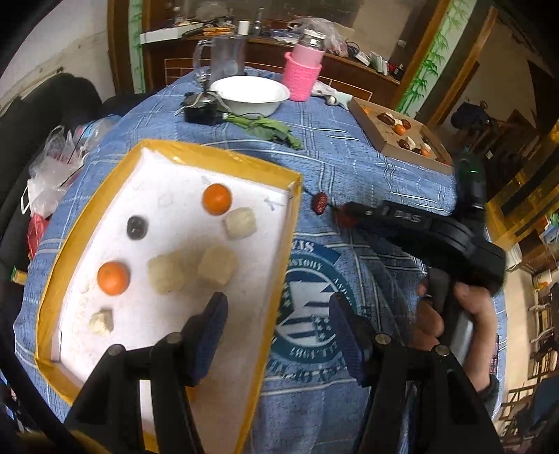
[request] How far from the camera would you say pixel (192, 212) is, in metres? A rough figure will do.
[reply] 0.23
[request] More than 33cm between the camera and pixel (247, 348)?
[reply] no
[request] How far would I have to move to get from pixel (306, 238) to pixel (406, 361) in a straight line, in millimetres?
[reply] 196
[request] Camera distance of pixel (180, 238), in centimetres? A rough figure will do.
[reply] 22
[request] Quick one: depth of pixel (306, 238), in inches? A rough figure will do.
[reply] 10
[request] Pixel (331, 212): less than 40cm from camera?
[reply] yes
